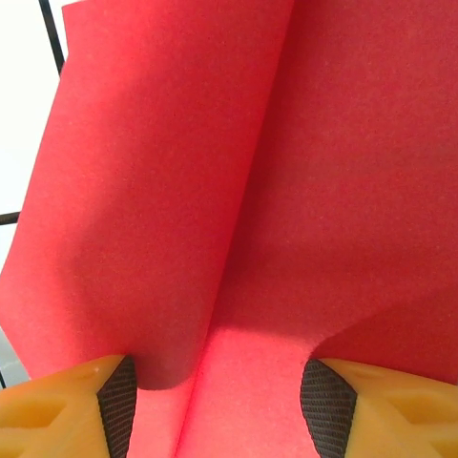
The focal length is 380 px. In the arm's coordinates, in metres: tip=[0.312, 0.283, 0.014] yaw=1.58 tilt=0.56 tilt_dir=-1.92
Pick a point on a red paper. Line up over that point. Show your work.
Red paper: pixel (353, 260)
Spot straight below the gripper: (234, 363)
Error right in the image ≈ 0.026 m
Error up in the image ≈ 0.032 m
Image right, in the arm's axes = (cos(yaw), sin(yaw)) = (cos(1.58), sin(1.58)) = (-0.009, 1.000)
Image up, in the arm's axes = (-sin(yaw), cos(yaw)) = (-1.000, -0.009)
Move = error right · image right + error up · image up = 0.026 · (-0.009, 1.000) + 0.032 · (-1.000, -0.009) = (-0.032, 0.026) m
New position = tip + move = (0.312, 0.283) + (-0.032, 0.026) = (0.280, 0.309) m
Length of the move = √((-0.032)² + 0.026²) = 0.041 m
Lined up before moving (within 0.02 m)? 0.041 ≥ 0.02, so no
